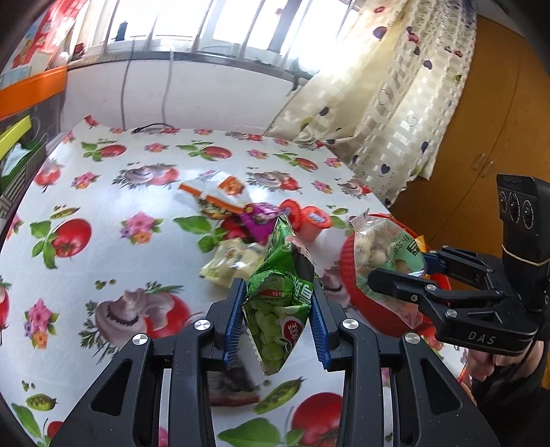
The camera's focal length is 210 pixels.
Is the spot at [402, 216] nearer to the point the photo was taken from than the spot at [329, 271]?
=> no
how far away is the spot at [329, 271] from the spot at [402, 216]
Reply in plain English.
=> About 863 millimeters.
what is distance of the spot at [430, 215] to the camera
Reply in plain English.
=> It's roughly 766 millimeters from the lens.
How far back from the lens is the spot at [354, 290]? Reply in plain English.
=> Somewhere near 227 millimeters.
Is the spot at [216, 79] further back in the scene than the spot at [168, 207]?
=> yes
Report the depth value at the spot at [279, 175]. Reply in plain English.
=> 402 millimeters from the camera.
